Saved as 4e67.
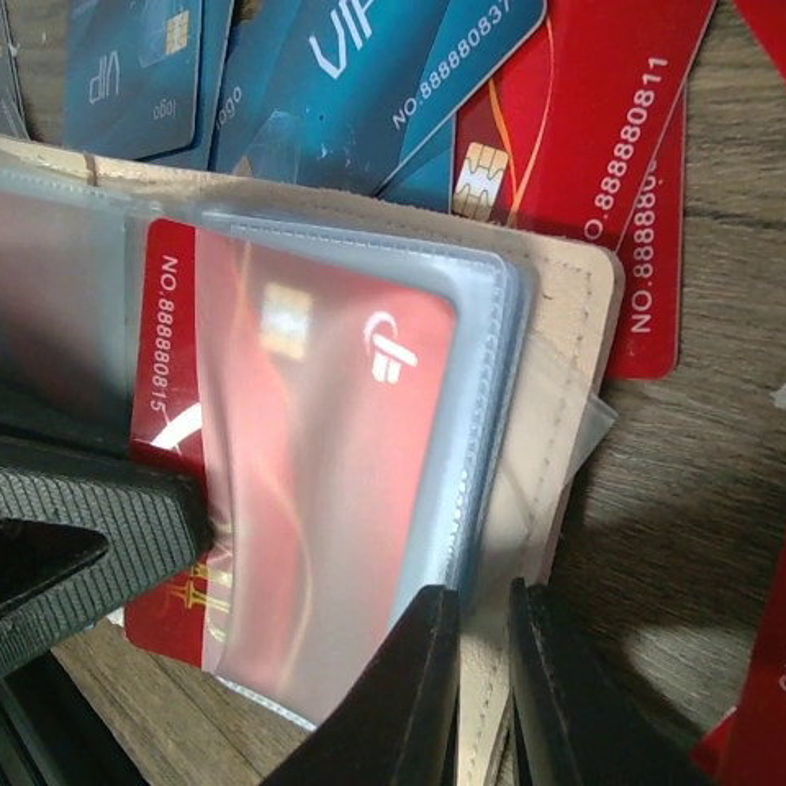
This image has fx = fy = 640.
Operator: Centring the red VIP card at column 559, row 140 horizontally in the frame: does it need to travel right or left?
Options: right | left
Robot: left
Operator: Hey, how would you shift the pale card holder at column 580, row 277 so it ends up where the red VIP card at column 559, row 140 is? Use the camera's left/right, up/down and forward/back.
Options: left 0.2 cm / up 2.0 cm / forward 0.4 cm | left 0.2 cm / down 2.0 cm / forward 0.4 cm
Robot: left 0.2 cm / up 2.0 cm / forward 0.4 cm
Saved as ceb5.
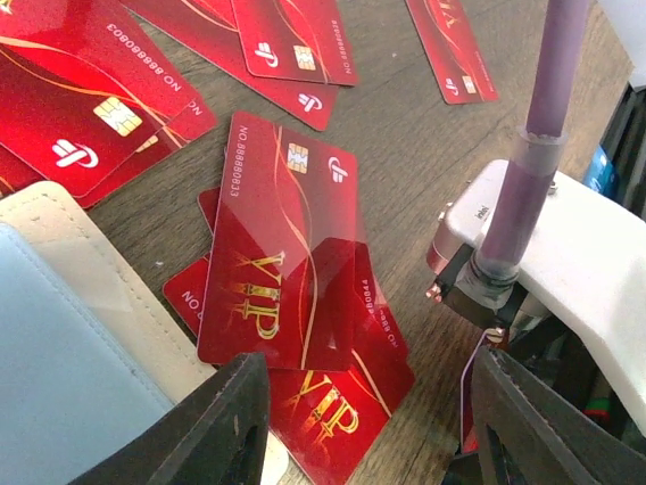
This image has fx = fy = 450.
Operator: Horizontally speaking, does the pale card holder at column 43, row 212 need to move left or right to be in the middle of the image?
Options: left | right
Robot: right
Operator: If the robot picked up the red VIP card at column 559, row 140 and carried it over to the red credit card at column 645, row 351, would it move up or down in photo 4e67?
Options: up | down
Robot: down
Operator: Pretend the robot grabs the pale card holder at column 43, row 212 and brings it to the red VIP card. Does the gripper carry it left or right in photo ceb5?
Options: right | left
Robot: right
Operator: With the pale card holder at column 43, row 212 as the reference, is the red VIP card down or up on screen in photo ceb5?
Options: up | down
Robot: down
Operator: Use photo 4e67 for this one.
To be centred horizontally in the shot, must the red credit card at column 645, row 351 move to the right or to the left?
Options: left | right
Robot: left
